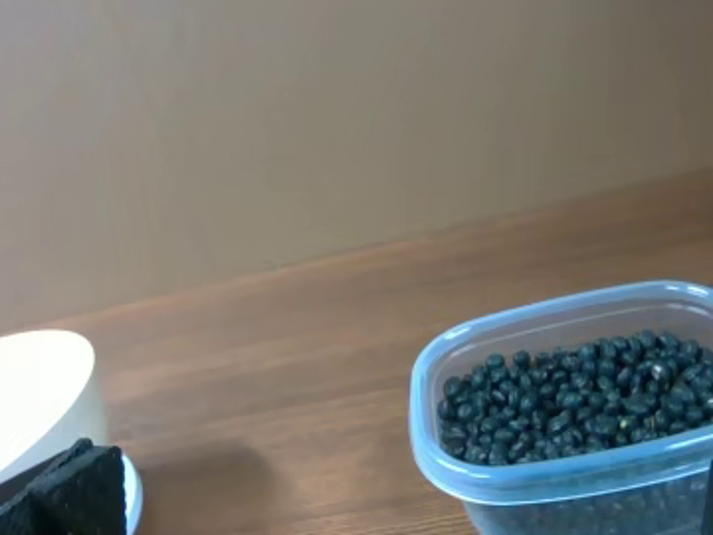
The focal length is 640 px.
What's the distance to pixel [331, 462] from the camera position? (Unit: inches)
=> Approx. 15.2 inches.
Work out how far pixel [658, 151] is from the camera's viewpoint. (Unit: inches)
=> Approx. 22.8 inches.
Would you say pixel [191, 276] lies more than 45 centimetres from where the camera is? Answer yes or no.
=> Yes.
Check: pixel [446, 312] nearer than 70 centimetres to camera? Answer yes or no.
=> Yes.
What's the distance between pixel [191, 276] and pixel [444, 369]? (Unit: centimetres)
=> Approx. 40.7 centimetres.
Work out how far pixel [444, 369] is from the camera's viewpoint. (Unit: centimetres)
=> Approx. 32.6 centimetres.
